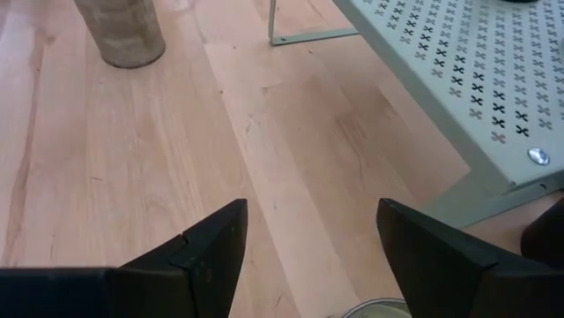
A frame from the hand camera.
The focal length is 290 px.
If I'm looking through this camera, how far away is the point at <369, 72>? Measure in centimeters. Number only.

37.2

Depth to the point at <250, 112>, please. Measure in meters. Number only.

0.316

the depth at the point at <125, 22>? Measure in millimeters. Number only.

300

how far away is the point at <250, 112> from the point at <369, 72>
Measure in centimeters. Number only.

17.0

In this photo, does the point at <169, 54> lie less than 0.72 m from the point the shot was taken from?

Yes

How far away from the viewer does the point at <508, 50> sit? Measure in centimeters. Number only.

17.7

